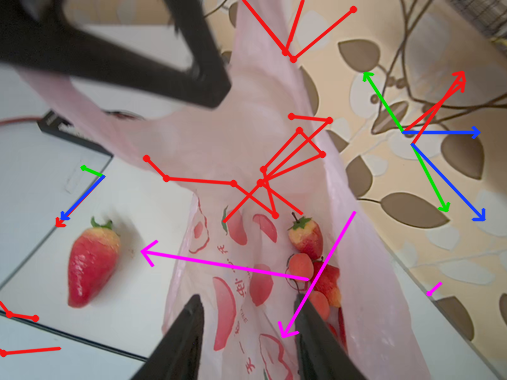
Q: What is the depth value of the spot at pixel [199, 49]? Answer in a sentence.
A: The z-distance from the camera to the spot at pixel [199, 49] is 0.083 meters.
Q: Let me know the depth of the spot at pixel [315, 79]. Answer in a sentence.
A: The spot at pixel [315, 79] appears at a camera distance of 0.479 meters.
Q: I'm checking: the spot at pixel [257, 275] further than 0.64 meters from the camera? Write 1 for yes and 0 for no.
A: 0
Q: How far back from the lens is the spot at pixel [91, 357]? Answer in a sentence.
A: Seen from the camera, the spot at pixel [91, 357] lies at a depth of 0.224 meters.
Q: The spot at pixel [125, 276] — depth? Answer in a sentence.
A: Looking through the camera, the spot at pixel [125, 276] is about 0.265 meters away.
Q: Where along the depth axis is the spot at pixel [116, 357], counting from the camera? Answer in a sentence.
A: The z-distance from the camera to the spot at pixel [116, 357] is 0.232 meters.
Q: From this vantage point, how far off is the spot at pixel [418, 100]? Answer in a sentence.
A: From the viewpoint of this photo, the spot at pixel [418, 100] is 0.375 meters away.
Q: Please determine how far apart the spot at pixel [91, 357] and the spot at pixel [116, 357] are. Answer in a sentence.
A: The real-world distance between the spot at pixel [91, 357] and the spot at pixel [116, 357] is approximately 0.023 meters.
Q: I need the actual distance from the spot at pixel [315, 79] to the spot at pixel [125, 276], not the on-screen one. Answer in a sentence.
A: As the crow flies, the spot at pixel [315, 79] to the spot at pixel [125, 276] is 0.498 meters.
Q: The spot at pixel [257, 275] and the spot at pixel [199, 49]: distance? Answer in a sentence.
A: Taking depth into account, the spot at pixel [257, 275] and the spot at pixel [199, 49] are 0.309 meters apart.
